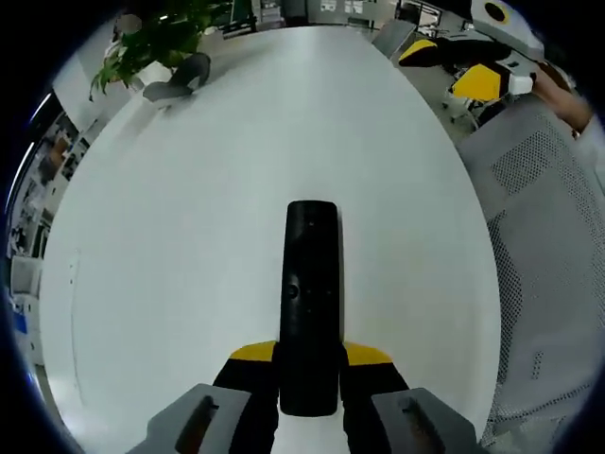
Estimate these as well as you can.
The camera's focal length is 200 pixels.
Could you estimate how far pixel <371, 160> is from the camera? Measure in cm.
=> Roughly 17.9 cm.
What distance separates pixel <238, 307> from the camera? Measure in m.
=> I'd say 0.134 m.
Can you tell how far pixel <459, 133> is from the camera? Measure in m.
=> That's 1.179 m.
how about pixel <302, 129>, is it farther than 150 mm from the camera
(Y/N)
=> Y
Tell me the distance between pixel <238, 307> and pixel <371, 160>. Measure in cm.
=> Close to 17.6 cm.
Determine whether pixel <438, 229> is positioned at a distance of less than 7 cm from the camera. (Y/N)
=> N
